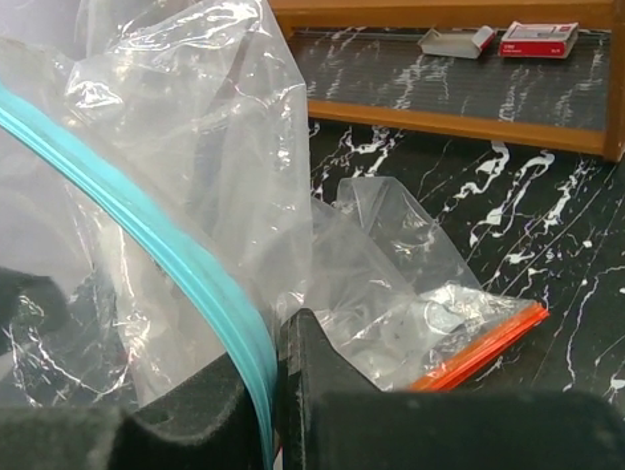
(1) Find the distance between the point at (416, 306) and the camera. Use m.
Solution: 0.398 metres
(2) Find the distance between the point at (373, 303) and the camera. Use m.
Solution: 0.401 metres
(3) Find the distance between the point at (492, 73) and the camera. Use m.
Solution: 0.574 metres
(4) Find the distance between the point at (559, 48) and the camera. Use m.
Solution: 0.535 metres
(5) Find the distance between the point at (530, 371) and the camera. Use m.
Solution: 0.377 metres
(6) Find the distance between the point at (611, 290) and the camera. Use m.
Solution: 0.390 metres
